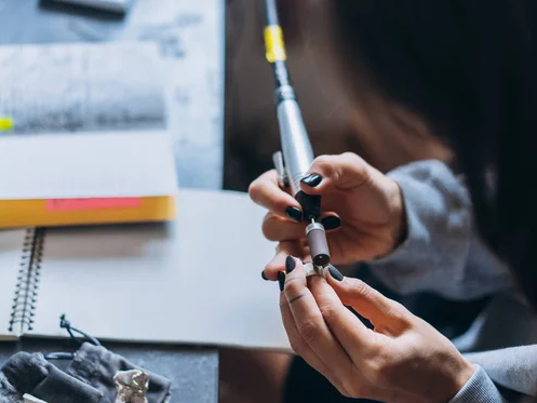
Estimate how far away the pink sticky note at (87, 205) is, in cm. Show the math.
Endpoints: (45, 205), (141, 202)
Real size ≈ 9.3 cm
Apparent size = √((141 - 45)² + (205 - 202)²) = 96 px
Focal length ≈ 650 px
Depth = focal length × real size / apparent size = 650 × 9.3 / 96 = 63.0 cm
